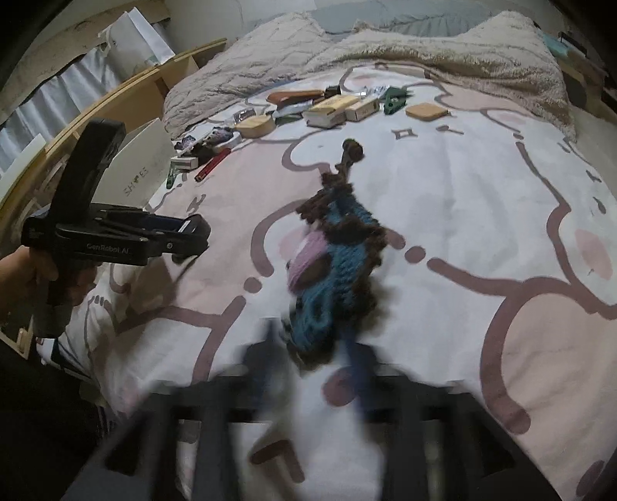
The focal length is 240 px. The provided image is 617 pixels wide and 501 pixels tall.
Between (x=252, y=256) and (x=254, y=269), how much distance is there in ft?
0.046

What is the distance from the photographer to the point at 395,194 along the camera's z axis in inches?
6.84

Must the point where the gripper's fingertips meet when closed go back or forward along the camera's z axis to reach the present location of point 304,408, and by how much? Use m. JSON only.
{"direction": "back", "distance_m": 0.027}

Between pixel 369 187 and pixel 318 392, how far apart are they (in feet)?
0.522

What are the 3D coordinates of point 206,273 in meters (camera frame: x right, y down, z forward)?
(-0.085, 0.007, 0.181)

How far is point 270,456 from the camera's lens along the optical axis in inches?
3.51

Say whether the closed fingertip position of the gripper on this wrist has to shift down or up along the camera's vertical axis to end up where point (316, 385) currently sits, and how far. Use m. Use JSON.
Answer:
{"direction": "down", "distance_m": 0.023}

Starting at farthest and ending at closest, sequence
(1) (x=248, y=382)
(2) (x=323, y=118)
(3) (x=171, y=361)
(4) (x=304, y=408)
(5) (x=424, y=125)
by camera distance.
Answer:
(2) (x=323, y=118)
(5) (x=424, y=125)
(3) (x=171, y=361)
(4) (x=304, y=408)
(1) (x=248, y=382)

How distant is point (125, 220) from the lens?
186 mm

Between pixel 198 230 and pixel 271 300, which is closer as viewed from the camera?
pixel 271 300

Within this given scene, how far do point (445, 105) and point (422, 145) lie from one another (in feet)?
0.481

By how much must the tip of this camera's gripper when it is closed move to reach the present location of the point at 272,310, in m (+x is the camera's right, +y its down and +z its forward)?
(-0.024, -0.009, 0.013)

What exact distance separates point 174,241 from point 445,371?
20.5 centimetres

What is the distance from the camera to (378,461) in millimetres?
76

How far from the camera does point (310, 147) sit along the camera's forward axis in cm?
26.1

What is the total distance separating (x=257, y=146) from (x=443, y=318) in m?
0.332

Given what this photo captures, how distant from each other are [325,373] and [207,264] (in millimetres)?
134

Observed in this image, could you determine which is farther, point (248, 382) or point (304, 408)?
point (304, 408)

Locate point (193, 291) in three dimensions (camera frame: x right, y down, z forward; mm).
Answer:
(-94, 20, 174)

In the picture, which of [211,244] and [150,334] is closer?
[150,334]

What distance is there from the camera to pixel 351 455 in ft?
0.267

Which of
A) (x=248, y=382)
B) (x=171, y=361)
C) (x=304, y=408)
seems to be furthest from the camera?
(x=171, y=361)

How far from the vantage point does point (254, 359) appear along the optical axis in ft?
0.289

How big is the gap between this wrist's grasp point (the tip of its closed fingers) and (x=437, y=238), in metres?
0.099

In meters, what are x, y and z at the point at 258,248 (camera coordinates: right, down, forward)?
(-0.040, -0.013, 0.181)

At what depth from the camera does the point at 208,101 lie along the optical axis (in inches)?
20.99

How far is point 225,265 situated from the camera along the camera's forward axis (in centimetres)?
18.0
